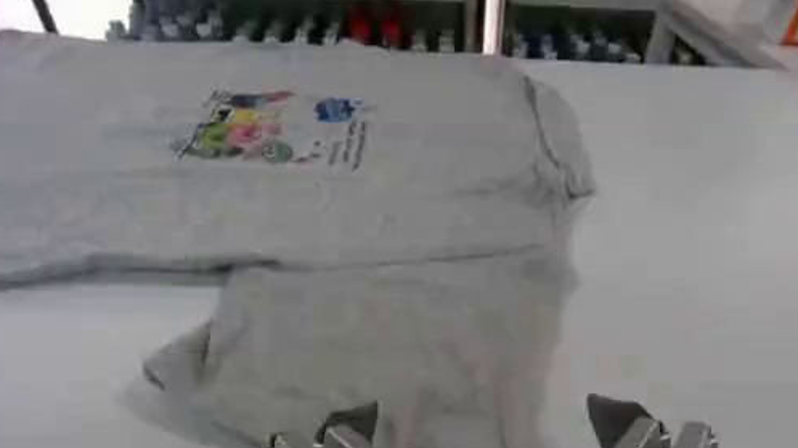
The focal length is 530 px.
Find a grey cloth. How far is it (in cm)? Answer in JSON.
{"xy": [426, 339], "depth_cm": 27.8}
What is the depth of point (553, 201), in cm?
39.0
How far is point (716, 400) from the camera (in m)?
0.265
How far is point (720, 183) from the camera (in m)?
0.434
